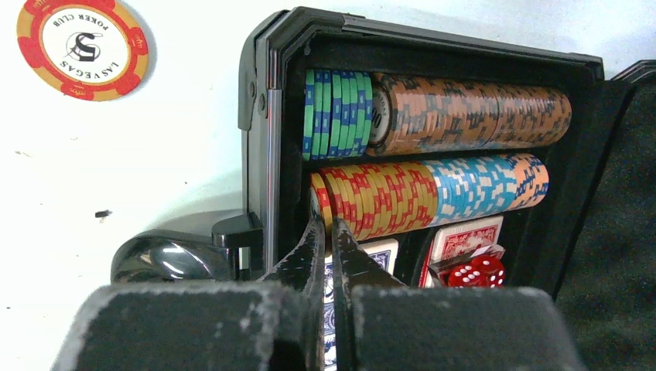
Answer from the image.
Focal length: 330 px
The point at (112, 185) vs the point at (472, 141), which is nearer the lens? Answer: The point at (112, 185).
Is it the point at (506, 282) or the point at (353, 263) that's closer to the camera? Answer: The point at (353, 263).
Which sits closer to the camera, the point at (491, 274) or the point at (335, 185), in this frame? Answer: The point at (335, 185).
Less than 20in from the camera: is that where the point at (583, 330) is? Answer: Yep.
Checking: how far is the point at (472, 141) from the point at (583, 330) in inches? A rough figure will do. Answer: 8in.
